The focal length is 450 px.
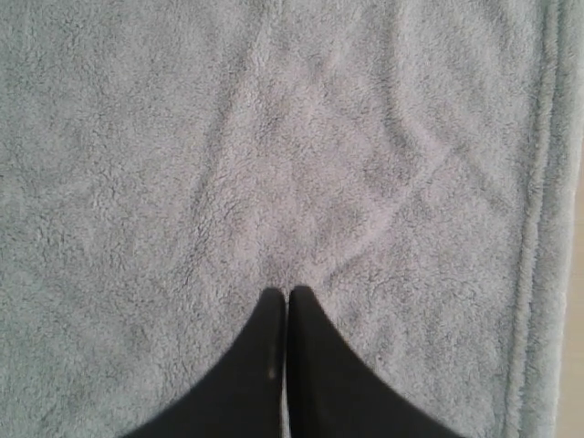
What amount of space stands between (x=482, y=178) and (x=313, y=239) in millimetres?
87

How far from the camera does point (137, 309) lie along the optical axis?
0.656ft

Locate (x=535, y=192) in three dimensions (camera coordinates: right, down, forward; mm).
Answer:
(118, -4, 218)

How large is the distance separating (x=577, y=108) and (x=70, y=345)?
0.262 m

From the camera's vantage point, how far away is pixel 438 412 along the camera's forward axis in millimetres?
201

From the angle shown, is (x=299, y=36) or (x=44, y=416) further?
(x=299, y=36)

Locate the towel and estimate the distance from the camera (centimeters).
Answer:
(229, 137), 21.4 centimeters

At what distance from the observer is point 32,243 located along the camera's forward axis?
20.4 centimetres

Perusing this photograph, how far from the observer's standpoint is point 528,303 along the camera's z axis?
21.0cm

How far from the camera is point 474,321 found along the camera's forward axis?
0.208m

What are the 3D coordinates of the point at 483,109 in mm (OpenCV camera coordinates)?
(95, -45, 223)

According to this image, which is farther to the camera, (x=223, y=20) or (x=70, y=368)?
(x=223, y=20)

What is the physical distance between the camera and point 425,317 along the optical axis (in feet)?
0.680

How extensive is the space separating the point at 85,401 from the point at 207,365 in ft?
0.173

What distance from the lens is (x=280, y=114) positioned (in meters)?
0.217

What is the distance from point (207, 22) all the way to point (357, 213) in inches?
4.70

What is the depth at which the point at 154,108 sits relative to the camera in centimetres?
21.5
